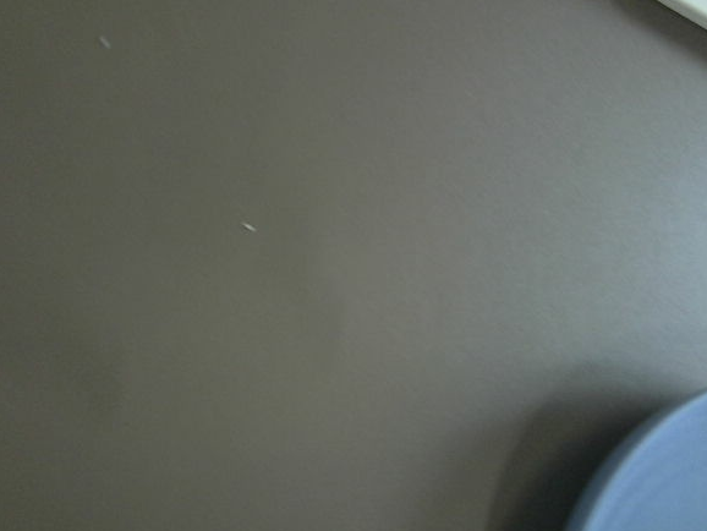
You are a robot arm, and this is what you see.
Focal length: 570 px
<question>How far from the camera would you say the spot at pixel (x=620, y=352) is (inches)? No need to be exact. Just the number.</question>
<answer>10</answer>
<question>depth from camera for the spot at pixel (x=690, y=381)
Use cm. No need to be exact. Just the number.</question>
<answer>28</answer>
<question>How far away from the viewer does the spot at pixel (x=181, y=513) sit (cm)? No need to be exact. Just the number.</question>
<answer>20</answer>
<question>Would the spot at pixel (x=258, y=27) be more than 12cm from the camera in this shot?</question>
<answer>Yes</answer>
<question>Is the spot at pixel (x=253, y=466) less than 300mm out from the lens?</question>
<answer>Yes</answer>
